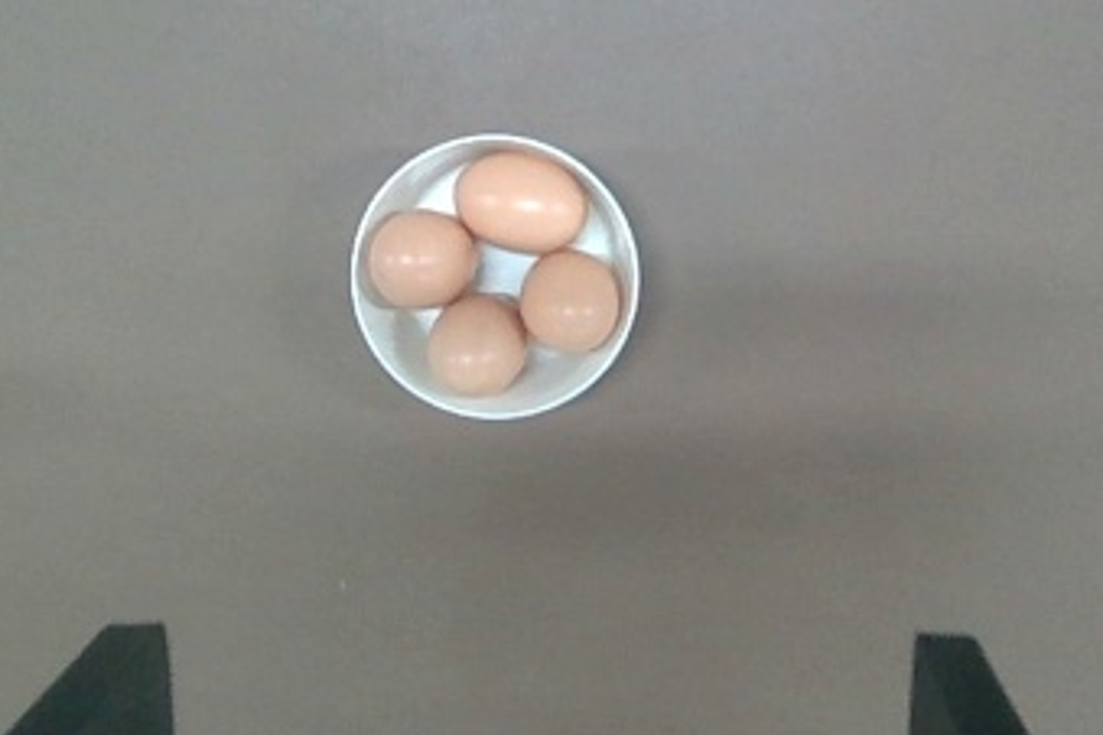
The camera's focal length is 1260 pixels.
Q1. Does the smooth tan-brown egg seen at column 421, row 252 come in narrower than 7 cm?
[A] Yes
[B] No
A1. [A]

Q2. In screen terms, is the bowl seen at column 558, row 378 up or down from the smooth tan-brown egg?
[A] down
[B] up
A2. [A]

